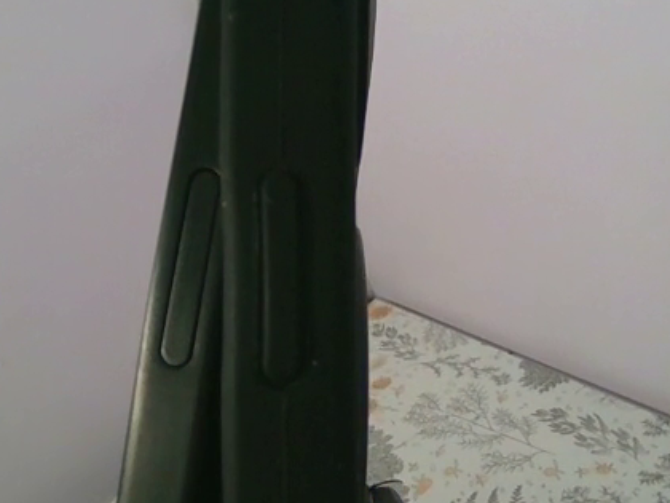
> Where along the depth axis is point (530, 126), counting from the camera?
508 mm
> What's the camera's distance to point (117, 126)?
759 mm
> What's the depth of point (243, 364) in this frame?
56 mm
